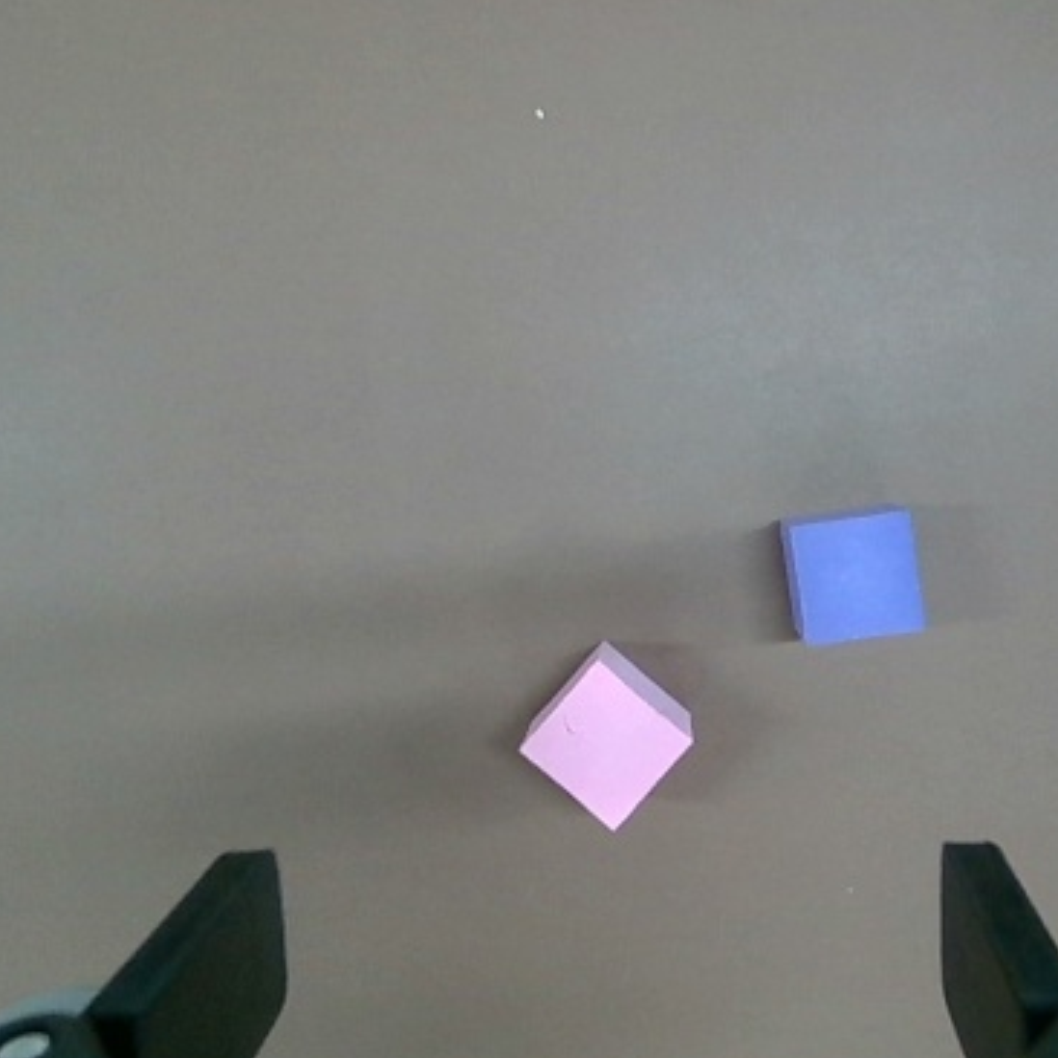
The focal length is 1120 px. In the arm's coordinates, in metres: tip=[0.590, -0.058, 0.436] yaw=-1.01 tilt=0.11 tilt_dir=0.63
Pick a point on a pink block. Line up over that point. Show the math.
Pink block: pixel (611, 729)
Where the gripper would land: (666, 567)
Offset right in the image ≈ -0.027 m
Offset up in the image ≈ -0.074 m
Image right, in the arm's axes = (cos(yaw), sin(yaw)) = (cos(-1.01), sin(-1.01)) = (0.532, -0.847)
Image up, in the arm's axes = (-sin(yaw), cos(yaw)) = (0.847, 0.532)
Move = offset right * image right + offset up * image up = -0.027 * (0.532, -0.847) + (-0.074) * (0.847, 0.532) = (-0.077, -0.016) m
Target = tip + move = (0.590, -0.058) + (-0.077, -0.016) = (0.513, -0.074) m
Length of the move = sqrt((-0.077)^2 + (-0.016)^2) = 0.079 m
Already lined up (within 0.02 m)? 0.079 >= 0.02, so no
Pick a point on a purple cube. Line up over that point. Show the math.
Purple cube: pixel (857, 585)
Where the gripper would land: (666, 567)
Offset right in the image ≈ 0.094 m
Offset up in the image ≈ -0.005 m
Image right, in the arm's axes = (cos(yaw), sin(yaw)) = (cos(-1.01), sin(-1.01)) = (0.532, -0.847)
Image up, in the arm's axes = (-sin(yaw), cos(yaw)) = (0.847, 0.532)
Move = offset right * image right + offset up * image up = 0.094 * (0.532, -0.847) + (-0.005) * (0.847, 0.532) = (0.046, -0.082) m
Target = tip + move = (0.590, -0.058) + (0.046, -0.082) = (0.636, -0.140) m
Length of the move = sqrt(0.046^2 + (-0.082)^2) = 0.094 m
Already lined up (within 0.02 m)? 0.094 >= 0.02, so no
